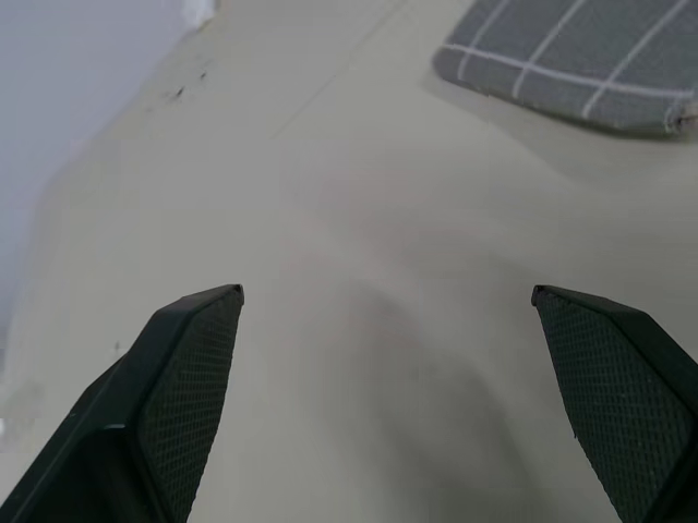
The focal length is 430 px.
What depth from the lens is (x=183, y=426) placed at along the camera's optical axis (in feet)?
0.22

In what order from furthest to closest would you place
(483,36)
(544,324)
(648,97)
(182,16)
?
(182,16), (483,36), (648,97), (544,324)

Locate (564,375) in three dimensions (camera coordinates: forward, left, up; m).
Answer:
(0.090, -0.045, -0.024)

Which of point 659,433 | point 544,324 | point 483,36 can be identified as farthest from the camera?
point 483,36

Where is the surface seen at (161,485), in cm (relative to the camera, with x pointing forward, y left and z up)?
(6.1, 2.7, -3.2)

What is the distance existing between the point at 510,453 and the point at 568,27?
0.16 m

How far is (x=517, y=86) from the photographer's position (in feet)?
0.58

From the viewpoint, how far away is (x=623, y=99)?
143mm

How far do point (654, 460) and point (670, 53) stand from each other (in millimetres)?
137

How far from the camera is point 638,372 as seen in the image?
2.57 inches

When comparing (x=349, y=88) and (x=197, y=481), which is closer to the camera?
(x=197, y=481)

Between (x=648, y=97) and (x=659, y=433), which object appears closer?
(x=659, y=433)

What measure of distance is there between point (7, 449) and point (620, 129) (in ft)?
1.28

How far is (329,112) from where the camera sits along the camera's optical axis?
262 millimetres

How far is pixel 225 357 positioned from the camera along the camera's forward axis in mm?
91

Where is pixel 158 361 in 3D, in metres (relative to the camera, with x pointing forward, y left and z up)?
(0.063, 0.028, -0.015)

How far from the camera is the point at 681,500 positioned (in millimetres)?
62

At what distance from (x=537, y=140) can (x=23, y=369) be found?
399 mm

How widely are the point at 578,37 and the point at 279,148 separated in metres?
0.17

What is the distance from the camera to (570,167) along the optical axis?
0.15 metres

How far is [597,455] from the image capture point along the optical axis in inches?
3.03

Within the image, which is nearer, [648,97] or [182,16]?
[648,97]

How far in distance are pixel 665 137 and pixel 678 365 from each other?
10.5cm
